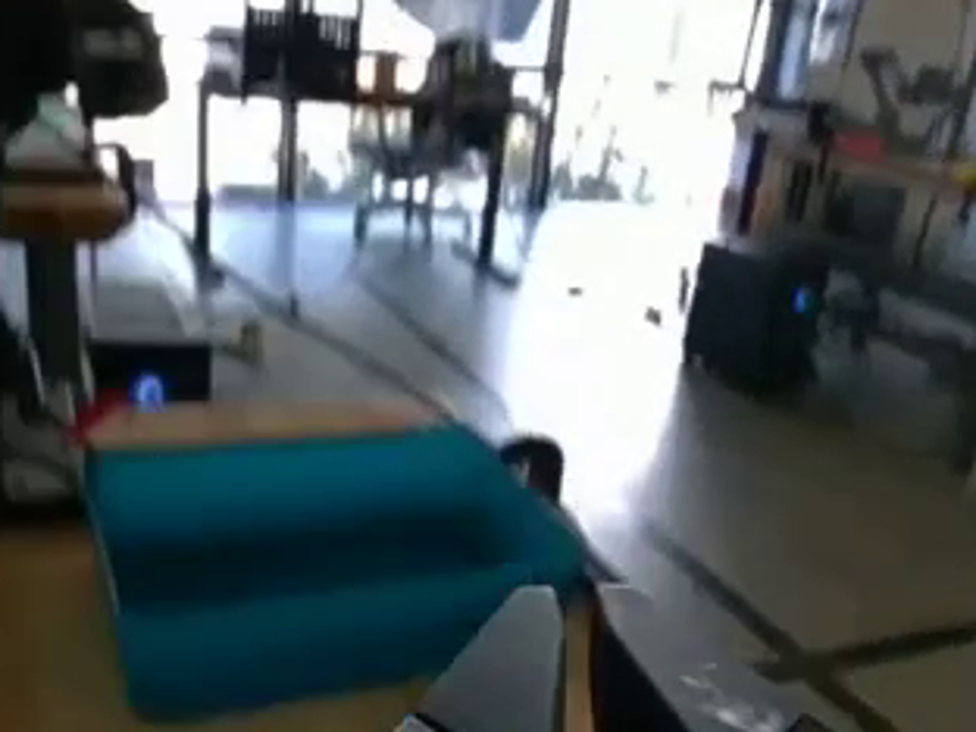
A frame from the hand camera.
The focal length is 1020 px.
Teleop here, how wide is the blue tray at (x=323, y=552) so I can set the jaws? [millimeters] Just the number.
270

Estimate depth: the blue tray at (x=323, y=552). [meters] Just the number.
0.665

